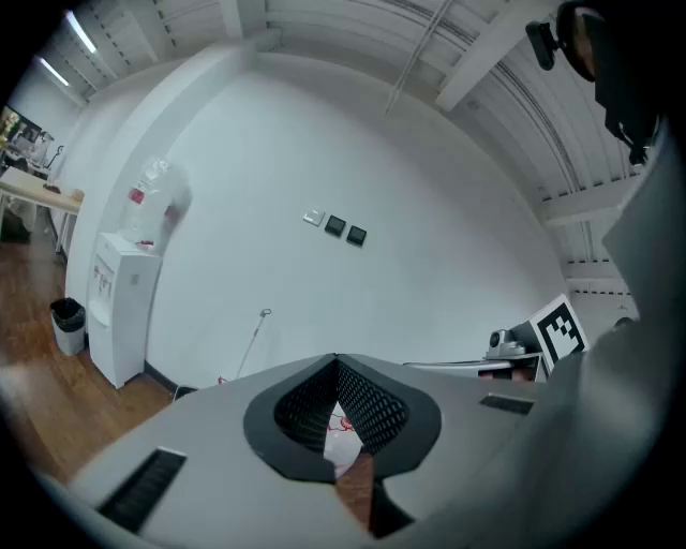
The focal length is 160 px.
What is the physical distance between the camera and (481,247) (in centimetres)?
101.4

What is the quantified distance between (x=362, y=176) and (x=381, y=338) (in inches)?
36.51

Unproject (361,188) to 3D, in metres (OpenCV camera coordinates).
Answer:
(0.115, -0.475, 0.845)

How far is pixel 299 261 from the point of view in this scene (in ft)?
2.558

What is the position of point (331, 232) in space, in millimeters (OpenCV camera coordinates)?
(-49, -205, 806)

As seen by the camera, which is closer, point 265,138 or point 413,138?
point 265,138

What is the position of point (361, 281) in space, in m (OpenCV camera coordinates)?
(0.106, 0.047, 0.833)

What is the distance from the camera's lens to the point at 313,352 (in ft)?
2.564

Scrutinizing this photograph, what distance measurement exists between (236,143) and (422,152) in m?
1.251

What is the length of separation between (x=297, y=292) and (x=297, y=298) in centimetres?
3.2

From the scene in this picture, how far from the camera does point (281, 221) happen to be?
76.7cm

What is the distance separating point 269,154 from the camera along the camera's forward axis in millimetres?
757

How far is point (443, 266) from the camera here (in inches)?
36.63

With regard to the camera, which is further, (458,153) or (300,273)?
(458,153)

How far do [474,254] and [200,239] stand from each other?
5.743ft

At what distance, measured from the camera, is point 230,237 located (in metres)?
0.720

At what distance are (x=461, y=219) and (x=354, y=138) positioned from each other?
919mm

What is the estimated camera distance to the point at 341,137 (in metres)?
0.832

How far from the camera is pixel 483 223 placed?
103.3cm

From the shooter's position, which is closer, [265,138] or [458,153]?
[265,138]

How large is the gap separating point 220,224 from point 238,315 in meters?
0.482
